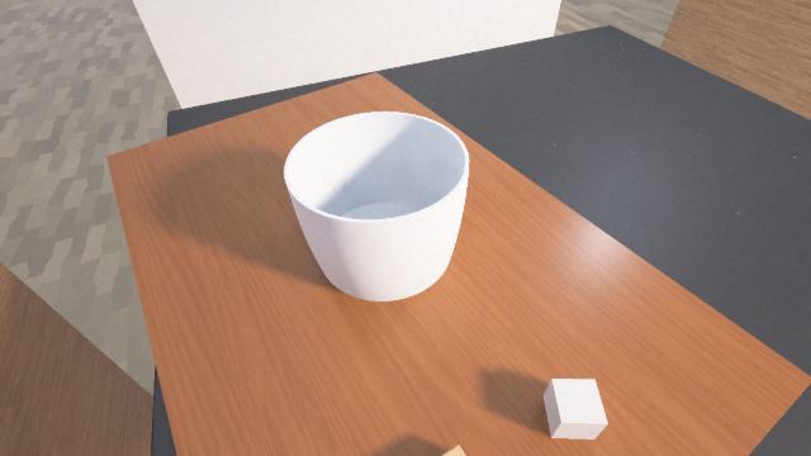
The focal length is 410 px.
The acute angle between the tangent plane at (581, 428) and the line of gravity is 1°.
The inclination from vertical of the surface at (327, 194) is 6°.
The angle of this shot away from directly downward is 45°.
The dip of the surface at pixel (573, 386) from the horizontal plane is 0°.
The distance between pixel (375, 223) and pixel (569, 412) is 16.1 cm.
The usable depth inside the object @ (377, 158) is 9.4 cm.
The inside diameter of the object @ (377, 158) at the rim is 13.0 cm.
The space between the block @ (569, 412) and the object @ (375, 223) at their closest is 11.2 cm.
